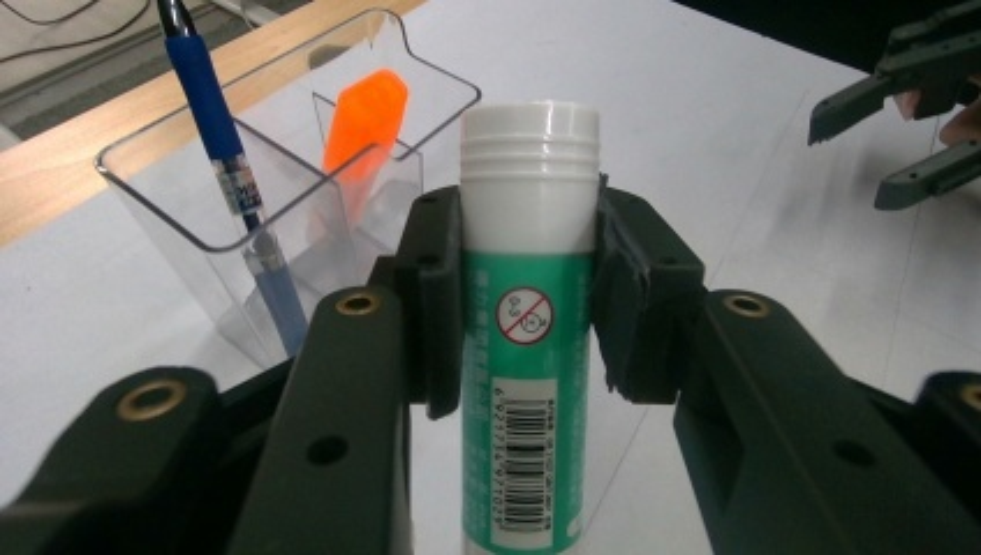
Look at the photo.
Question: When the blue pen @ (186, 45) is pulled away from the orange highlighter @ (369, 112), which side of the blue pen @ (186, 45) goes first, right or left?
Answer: left

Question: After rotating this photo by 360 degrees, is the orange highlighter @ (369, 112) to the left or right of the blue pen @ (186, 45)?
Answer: right

